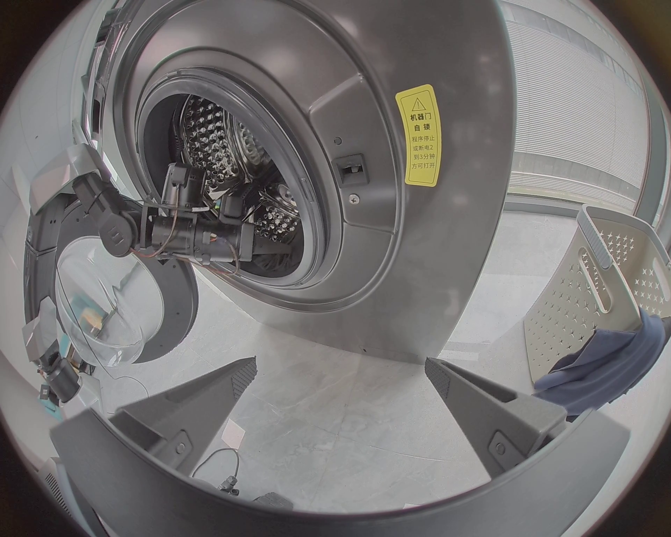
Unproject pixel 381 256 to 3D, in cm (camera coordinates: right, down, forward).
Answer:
(4.0, -1.1, 15.8)

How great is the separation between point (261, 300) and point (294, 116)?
1.198 feet

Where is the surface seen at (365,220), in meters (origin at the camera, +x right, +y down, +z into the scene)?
(0.022, -0.037, 0.136)

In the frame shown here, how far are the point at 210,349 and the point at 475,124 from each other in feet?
3.03

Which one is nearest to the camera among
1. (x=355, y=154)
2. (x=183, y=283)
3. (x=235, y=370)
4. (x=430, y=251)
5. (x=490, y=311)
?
(x=235, y=370)

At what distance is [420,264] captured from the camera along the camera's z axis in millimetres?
144

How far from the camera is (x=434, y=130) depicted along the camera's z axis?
6.9cm

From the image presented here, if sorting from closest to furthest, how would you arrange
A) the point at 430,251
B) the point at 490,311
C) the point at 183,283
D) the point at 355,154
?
the point at 355,154
the point at 430,251
the point at 183,283
the point at 490,311

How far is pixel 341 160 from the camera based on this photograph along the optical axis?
0.10 meters

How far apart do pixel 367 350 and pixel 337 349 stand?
12.0 cm

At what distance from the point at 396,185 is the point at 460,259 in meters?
0.08

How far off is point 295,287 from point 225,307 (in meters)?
0.69

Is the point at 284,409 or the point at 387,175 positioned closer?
the point at 387,175

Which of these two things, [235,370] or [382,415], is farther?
[382,415]

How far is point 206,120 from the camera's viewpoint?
1.021 ft

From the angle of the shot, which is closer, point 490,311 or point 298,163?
point 298,163

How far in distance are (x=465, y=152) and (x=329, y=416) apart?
1.777 feet

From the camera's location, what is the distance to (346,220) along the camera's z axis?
14.4cm

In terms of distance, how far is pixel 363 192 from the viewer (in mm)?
119

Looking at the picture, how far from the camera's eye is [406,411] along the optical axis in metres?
0.34

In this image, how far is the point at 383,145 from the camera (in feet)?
0.29

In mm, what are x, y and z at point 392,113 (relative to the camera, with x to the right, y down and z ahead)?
(28, -77, 71)

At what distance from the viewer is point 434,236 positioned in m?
0.12
